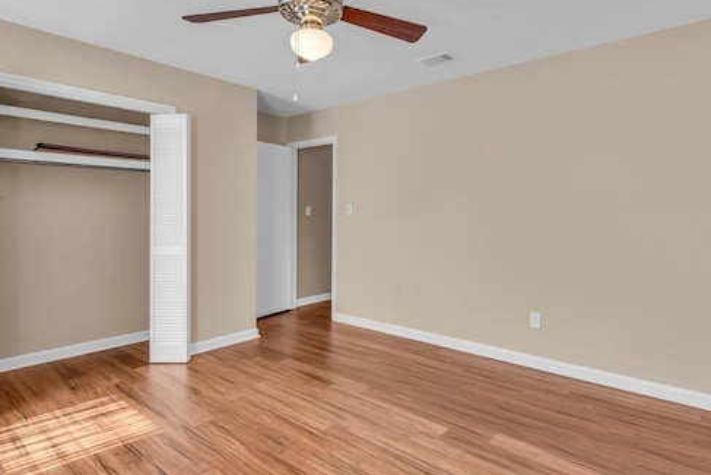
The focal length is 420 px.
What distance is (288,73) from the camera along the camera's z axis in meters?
3.84

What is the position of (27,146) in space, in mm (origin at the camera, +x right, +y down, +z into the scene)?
(-2576, -723, 3523)

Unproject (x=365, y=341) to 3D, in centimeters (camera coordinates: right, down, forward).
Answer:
(12, 102, 427)

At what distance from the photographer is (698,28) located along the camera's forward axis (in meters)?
2.56

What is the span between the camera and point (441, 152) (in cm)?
400

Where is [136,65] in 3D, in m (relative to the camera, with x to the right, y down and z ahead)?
(-1.79, -1.43, 3.58)

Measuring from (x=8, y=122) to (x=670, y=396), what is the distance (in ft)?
17.2

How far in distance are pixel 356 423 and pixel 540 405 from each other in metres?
1.24

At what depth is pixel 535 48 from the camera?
10.2 feet

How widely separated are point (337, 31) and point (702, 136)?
2.53 meters

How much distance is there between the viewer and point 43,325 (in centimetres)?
374

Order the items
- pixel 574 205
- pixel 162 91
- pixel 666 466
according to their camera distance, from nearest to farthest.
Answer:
1. pixel 666 466
2. pixel 574 205
3. pixel 162 91

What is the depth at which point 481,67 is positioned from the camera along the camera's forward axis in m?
3.56

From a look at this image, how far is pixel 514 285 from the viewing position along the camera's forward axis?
3.53m

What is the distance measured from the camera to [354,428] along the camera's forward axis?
2565 mm

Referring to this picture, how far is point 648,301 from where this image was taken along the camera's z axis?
285 centimetres

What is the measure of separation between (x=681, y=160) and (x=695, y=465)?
1832mm

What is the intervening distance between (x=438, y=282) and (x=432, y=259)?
23 cm

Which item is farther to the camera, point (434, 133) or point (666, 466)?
point (434, 133)

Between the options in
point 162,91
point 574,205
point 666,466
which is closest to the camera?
point 666,466

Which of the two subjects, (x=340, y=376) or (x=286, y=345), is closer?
(x=340, y=376)

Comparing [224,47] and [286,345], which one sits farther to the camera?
[286,345]

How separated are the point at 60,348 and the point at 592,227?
14.6ft
